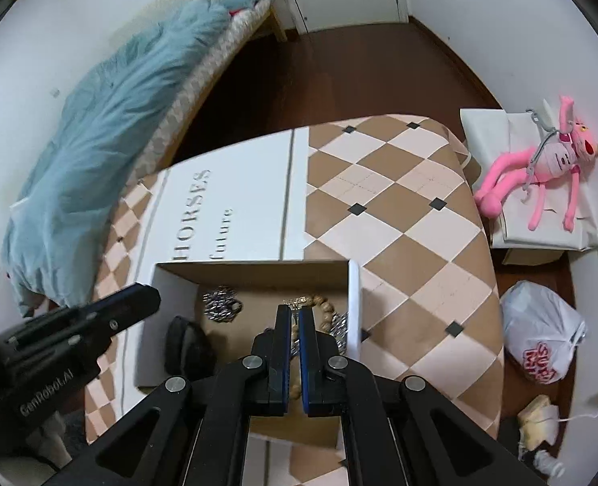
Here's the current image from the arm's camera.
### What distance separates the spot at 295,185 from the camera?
roughly 27.3cm

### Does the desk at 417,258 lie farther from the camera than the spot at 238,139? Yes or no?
no

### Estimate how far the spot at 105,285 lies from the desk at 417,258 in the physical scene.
roughly 44.5cm

